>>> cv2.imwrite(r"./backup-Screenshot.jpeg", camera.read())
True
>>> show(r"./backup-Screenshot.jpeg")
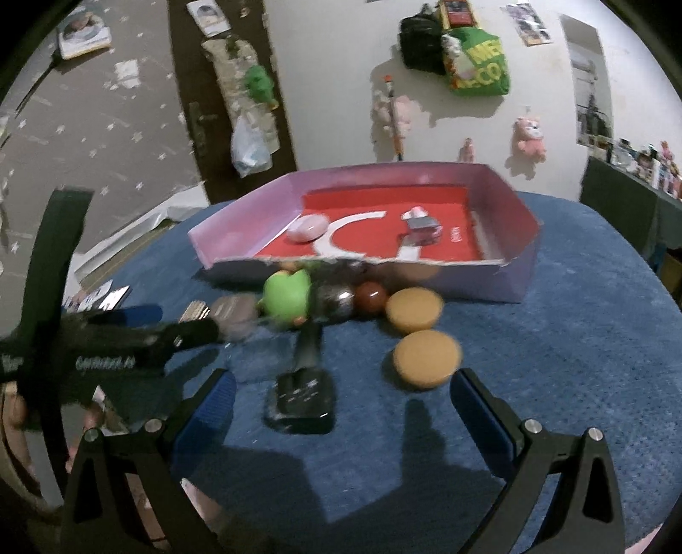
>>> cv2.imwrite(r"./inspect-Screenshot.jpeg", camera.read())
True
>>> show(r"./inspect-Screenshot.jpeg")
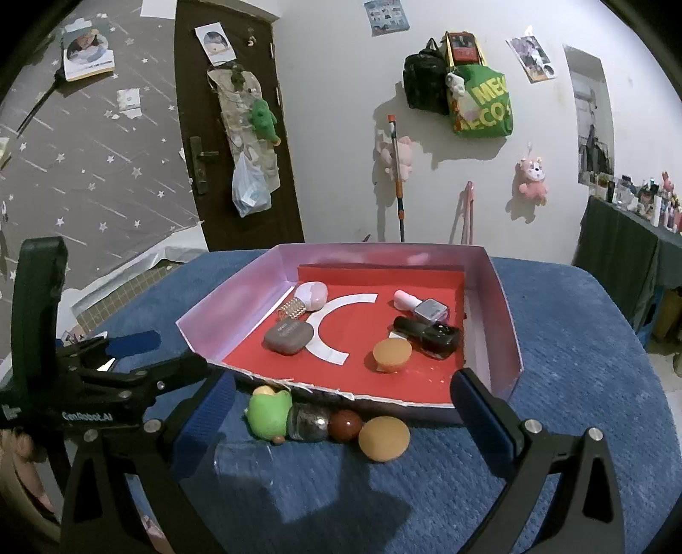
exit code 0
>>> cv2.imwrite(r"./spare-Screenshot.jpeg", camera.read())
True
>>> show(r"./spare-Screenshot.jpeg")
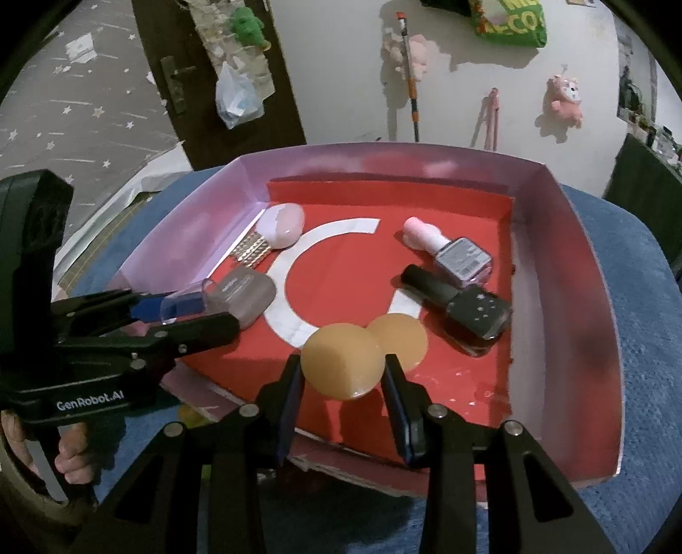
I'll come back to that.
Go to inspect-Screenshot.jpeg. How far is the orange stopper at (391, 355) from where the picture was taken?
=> 9.5 inches, roughly.
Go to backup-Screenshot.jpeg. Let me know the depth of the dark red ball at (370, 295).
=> 7.2 inches from the camera.
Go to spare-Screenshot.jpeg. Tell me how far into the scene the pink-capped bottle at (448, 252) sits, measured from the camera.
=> Looks like 6.6 inches.
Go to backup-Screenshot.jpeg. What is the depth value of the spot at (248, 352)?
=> Depth: 7.3 inches.
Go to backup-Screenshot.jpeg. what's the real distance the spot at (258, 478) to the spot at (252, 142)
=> Around 49.2 inches, point to point.
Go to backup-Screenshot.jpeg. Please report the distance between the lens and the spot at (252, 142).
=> About 39.4 inches from the camera.
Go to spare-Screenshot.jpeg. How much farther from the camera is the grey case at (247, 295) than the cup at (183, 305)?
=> Close to 1.5 inches.
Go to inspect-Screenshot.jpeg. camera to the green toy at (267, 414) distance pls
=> It's about 7.3 inches away.
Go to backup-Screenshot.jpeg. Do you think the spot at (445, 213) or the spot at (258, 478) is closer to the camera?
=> Closer: the spot at (258, 478)
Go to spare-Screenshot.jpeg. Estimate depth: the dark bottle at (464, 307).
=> About 5.4 inches from the camera.
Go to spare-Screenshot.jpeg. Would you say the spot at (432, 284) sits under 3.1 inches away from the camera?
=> no
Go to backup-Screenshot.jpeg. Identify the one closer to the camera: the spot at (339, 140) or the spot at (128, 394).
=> The spot at (128, 394) is the nearer one.
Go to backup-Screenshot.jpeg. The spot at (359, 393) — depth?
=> 5.7 inches.
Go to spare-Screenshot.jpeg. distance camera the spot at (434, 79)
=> The spot at (434, 79) sits about 33.2 inches away.
